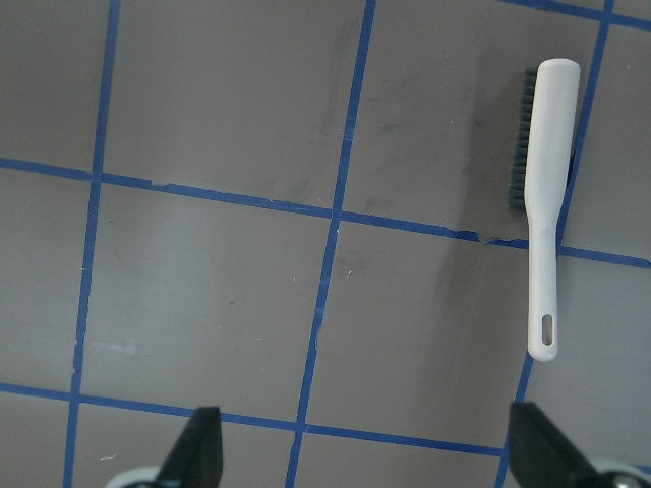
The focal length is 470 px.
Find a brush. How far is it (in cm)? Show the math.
Pixel: (547, 107)
Opposite edges: (527, 337), (549, 60)
Apparent size = sqrt((549 - 527)**2 + (337 - 60)**2) = 278 px
Actual size ~ 25.7 cm
Depth = focal length * actual size / apparent size = 470 * 25.7 / 278 = 43.4 cm
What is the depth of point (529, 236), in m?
0.455
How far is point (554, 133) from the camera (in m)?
0.435
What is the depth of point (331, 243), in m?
0.492
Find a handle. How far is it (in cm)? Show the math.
Pixel: (543, 309)
Opposite edges: (542, 229), (542, 360)
Apparent size = 360 - 229 = 131 px
Actual size ~ 12.1 cm
Depth = focal length * actual size / apparent size = 470 * 12.1 / 131 = 43.4 cm
